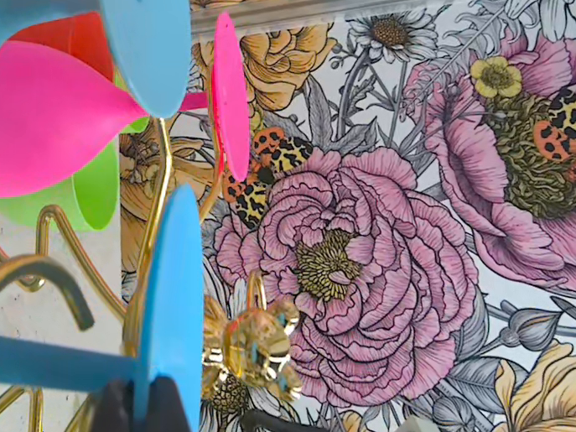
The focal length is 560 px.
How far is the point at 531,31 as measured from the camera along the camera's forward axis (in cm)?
87.4

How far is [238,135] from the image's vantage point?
0.912 ft

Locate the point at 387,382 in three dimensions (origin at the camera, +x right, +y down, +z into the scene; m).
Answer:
(0.121, 0.204, 0.900)

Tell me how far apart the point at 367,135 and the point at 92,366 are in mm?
824

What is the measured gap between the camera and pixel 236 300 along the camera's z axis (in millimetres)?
925

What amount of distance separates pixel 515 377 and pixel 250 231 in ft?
1.235

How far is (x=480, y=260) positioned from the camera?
2.900ft

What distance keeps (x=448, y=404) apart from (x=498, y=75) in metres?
0.422

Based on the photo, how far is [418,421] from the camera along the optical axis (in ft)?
1.473

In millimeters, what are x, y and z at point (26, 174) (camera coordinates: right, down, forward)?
(-128, -17, 259)

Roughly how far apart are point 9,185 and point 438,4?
776mm

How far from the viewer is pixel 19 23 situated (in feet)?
0.548

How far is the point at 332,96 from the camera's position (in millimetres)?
909

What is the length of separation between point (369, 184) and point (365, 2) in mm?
259

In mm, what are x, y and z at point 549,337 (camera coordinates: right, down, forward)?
(313, 130, 875)

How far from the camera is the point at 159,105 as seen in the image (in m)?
0.161

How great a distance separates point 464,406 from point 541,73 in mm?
430

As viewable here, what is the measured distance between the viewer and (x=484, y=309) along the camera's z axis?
0.884m
